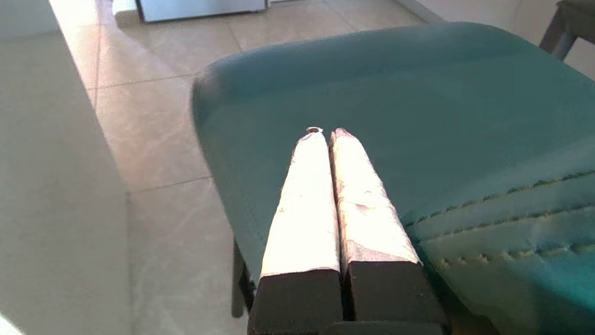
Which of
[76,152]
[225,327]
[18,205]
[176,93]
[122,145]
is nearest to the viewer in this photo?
[18,205]

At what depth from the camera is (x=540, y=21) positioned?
1326 millimetres

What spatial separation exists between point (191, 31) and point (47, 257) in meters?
1.561

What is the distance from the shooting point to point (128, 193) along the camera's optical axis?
1.058 meters

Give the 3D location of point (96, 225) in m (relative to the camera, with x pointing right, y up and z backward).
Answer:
(-0.382, -0.111, -0.701)

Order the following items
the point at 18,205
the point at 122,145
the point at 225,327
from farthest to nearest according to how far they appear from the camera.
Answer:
the point at 122,145 > the point at 225,327 > the point at 18,205

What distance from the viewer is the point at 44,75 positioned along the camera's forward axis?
1.862 ft

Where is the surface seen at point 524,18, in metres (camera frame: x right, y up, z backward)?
(0.857, 0.564, -1.381)

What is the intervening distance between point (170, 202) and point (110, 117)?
1.588 feet

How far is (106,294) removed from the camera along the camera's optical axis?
67.2 cm

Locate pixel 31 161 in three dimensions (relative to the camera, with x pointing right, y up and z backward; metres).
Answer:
(-0.340, 0.008, -0.468)

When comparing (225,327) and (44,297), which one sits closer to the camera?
(44,297)

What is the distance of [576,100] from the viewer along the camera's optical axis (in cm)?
32.5

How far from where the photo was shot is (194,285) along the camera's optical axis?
34.34 inches

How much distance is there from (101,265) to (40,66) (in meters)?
0.360

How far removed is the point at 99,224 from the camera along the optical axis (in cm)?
72.9

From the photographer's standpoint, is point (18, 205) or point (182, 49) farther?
point (182, 49)

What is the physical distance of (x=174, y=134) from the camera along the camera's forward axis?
125.2 centimetres

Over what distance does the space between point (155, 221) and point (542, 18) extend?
4.823ft

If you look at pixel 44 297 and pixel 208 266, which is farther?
pixel 208 266

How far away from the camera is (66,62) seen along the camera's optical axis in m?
0.702

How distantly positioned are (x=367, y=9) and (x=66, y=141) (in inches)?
73.13

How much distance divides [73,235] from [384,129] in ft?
1.683
